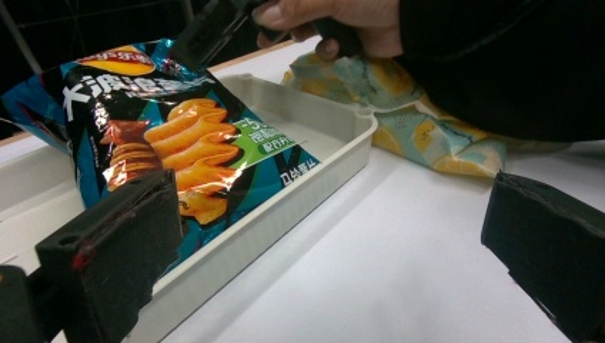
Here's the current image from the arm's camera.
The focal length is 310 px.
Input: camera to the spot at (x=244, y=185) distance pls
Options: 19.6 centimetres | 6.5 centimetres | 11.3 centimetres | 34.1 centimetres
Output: 19.6 centimetres
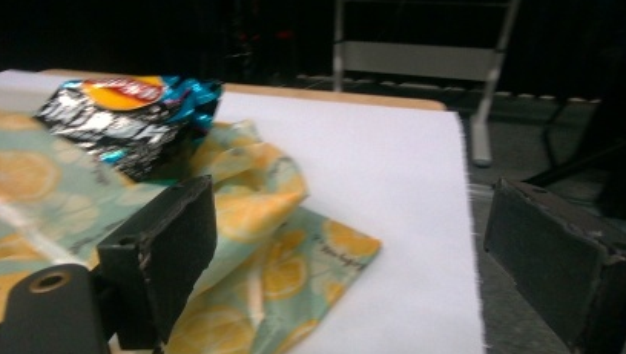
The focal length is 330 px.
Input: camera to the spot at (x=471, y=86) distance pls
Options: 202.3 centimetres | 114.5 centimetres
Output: 202.3 centimetres
